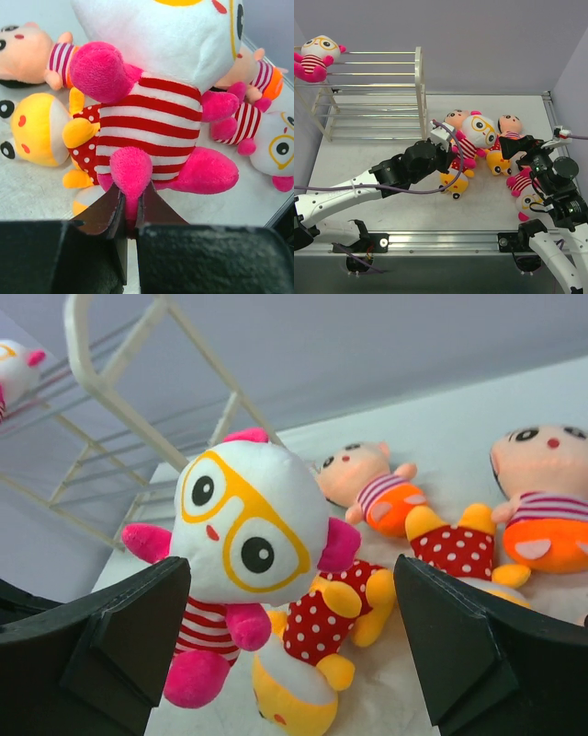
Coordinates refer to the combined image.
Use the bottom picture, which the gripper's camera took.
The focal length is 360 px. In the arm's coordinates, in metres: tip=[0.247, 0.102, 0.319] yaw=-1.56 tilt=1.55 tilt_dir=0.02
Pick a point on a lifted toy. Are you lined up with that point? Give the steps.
Lifted toy: pixel (243, 524)
Spot straight below the gripper: (449, 703)
Error right in the picture ≈ -0.040 m
Error up in the picture ≈ 0.046 m
Picture right, in the arm's axes = (cos(yaw), sin(yaw)) = (cos(-1.56), sin(-1.56)) = (0.011, -1.000)
Picture up, in the arm's axes = (-sin(yaw), cos(yaw)) = (1.000, 0.011)
Move = error right * picture right + error up * picture up = -0.040 * (0.011, -1.000) + 0.046 * (1.000, 0.011) = (0.046, 0.041) m
Goal = tip + move = (0.247, 0.102) + (0.046, 0.041) = (0.293, 0.143) m
Distance to move = sqrt(0.046^2 + 0.041^2) = 0.062 m
Lined up (within 0.02 m)? 0.062 >= 0.02, so no
